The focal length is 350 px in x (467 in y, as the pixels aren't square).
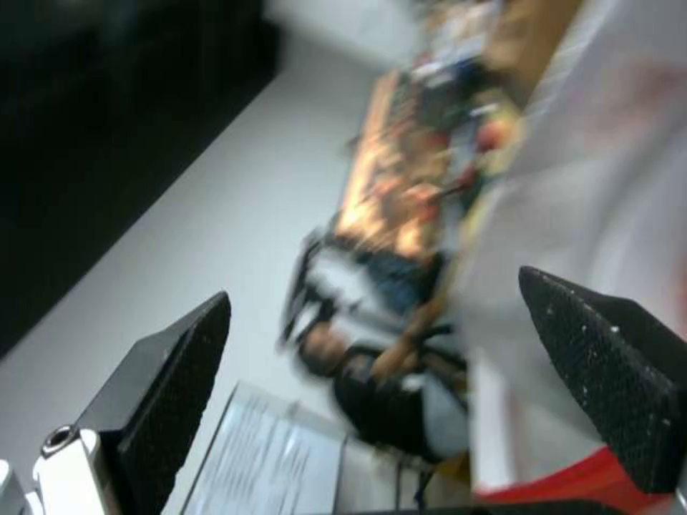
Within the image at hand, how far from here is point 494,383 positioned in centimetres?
34.9

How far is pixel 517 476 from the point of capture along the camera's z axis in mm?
292

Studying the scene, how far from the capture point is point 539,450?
0.321 metres

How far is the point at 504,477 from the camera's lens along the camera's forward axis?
0.283 metres
